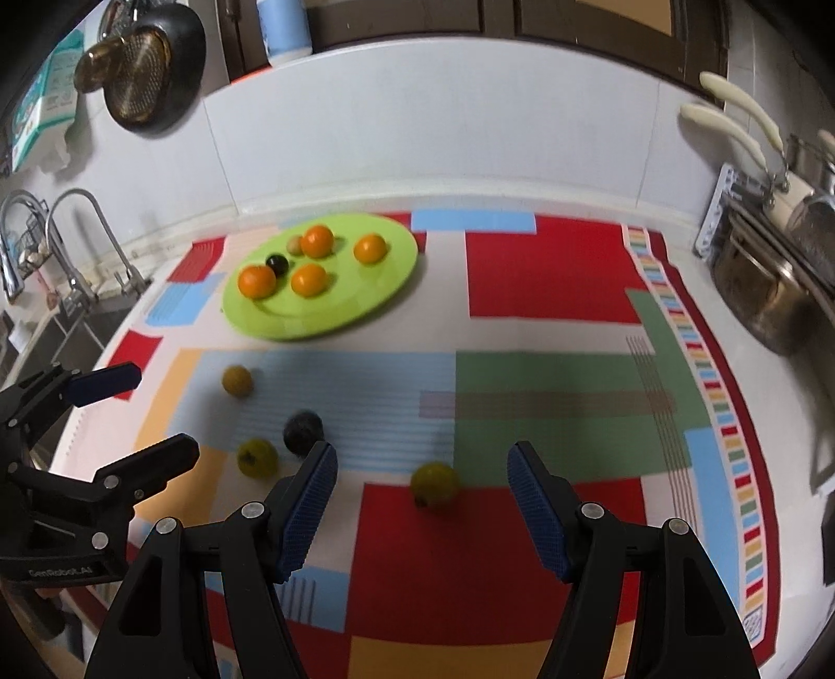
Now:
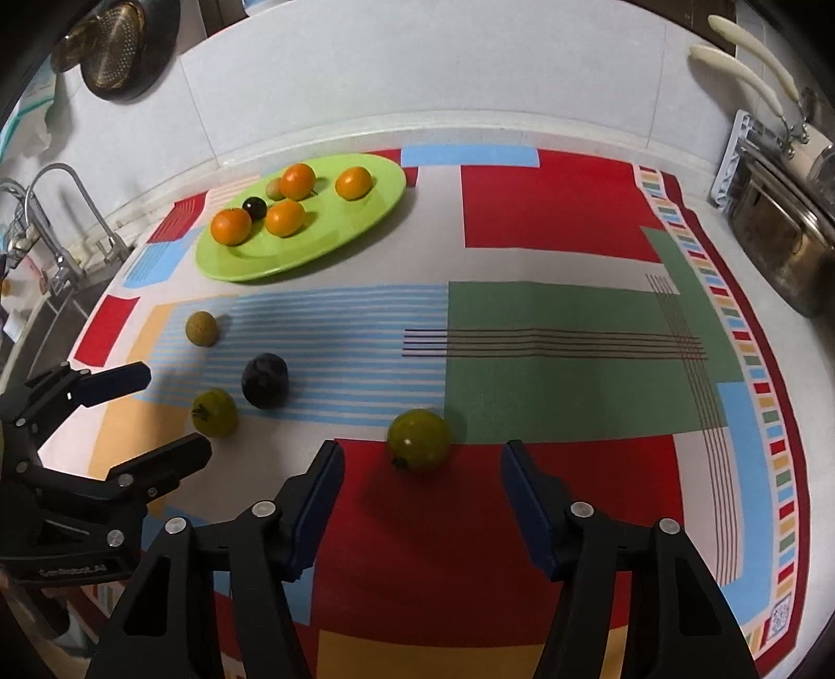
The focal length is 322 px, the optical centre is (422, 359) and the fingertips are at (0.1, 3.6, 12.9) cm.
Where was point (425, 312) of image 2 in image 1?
[436, 378]
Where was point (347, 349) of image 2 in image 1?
[372, 408]
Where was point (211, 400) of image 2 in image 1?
[256, 447]
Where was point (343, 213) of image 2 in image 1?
[360, 278]
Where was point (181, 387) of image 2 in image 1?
[218, 430]
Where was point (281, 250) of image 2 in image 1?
[304, 309]
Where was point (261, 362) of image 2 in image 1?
[302, 420]
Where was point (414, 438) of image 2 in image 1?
[431, 483]
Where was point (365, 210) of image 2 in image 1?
[381, 278]
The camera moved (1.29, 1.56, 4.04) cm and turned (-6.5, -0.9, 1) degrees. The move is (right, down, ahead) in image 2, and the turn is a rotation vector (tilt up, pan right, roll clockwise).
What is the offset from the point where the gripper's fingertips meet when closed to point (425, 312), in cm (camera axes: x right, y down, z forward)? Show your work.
Match in image 1: (436, 378)
Lens distortion: small
Without the rotation = (436, 378) rotated by (6.5, 0.9, -1) degrees = (441, 341)
Shift in y = 341 - 312 = 29 px
Pixels from centre = 341 - 359 = -18 px
Depth = (focal length * move down - pixels from centre * move ahead) / shift = (322 * 1.56 - (-18) * 4.04) / 29 = (502.32 - (-72.72)) / 29 = 575.04 / 29 = 19.8 cm
Right of the camera = (x - centre x) * depth / focal length = (425 - 422) * 19.8 / 322 = 0.2 cm
Down from the camera = (y - centre y) * depth / focal length = (312 - 359) * 19.8 / 322 = -2.9 cm
Offset = (right, down, depth) - fingertips = (0.2, -2.9, 19.8) - (0.1, 3.6, 12.9) = (0.1, -6.5, 6.9) cm
If I closed now, would that point be between the fingertips? no
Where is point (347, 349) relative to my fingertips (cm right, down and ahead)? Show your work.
Match in image 1: (372, 408)
Lens distortion: small
Without the rotation = (372, 408) rotated by (6.5, 0.9, -1) degrees = (378, 372)
Shift in x = 378 - 347 = 31 px
Pixels from centre = 378 - 422 = -44 px
Depth = (focal length * move right - pixels from centre * move ahead) / shift = (322 * 1.29 - (-44) * 4.04) / 31 = (415.38 - (-177.76)) / 31 = 593.14 / 31 = 19.1 cm
Right of the camera = (x - centre x) * depth / focal length = (347 - 422) * 19.1 / 322 = -4.4 cm
Down from the camera = (y - centre y) * depth / focal length = (349 - 359) * 19.1 / 322 = -0.6 cm
Offset = (right, down, depth) - fingertips = (-4.4, -0.6, 19.1) - (0.1, 3.6, 12.9) = (-4.5, -4.2, 6.2) cm
If I closed now, would that point be between the fingertips? no
